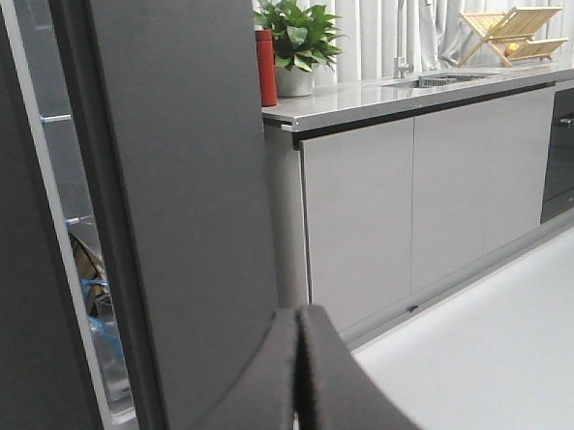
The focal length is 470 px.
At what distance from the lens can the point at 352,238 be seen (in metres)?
1.43

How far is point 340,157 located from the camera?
51.81 inches

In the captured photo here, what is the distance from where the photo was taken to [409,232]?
5.311ft

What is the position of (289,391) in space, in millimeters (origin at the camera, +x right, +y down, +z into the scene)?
(0, 26, 71)

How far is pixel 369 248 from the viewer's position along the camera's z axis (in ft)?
4.89

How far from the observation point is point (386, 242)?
5.062 ft

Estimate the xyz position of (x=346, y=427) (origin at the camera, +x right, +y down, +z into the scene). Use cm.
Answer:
(0.8, 2.8, 6.3)

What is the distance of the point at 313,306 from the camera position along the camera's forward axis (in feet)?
0.32

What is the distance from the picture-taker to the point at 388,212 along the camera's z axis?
1512 mm

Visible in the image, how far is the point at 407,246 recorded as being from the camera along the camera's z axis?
5.341ft

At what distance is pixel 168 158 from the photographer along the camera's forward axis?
2.493ft

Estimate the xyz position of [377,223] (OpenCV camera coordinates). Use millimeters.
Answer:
(284, 27, 1487)
